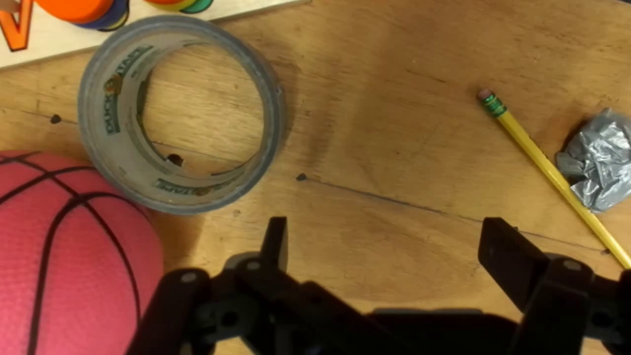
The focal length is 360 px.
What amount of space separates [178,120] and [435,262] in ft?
0.61

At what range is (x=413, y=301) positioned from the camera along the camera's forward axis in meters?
0.25

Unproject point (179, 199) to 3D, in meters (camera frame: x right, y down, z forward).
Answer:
(-0.067, 0.010, 0.177)

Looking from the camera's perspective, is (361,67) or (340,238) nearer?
(361,67)

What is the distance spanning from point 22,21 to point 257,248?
0.571 feet

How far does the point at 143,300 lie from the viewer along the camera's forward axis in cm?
17.7

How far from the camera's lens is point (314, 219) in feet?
0.76

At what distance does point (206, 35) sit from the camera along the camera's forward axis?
154 millimetres

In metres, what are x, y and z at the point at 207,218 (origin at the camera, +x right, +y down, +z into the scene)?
(-0.070, 0.024, 0.229)

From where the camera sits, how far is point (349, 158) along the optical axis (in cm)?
22.0

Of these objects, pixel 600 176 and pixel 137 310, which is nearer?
pixel 137 310

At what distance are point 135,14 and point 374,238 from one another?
0.19 metres

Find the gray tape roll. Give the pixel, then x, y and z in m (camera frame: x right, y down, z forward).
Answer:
[101,113], at (-0.100, -0.031, 0.168)

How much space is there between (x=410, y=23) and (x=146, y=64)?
143 millimetres

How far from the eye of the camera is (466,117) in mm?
215

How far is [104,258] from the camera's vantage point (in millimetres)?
158

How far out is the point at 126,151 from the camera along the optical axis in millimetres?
184

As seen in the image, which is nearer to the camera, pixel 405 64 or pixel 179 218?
pixel 405 64
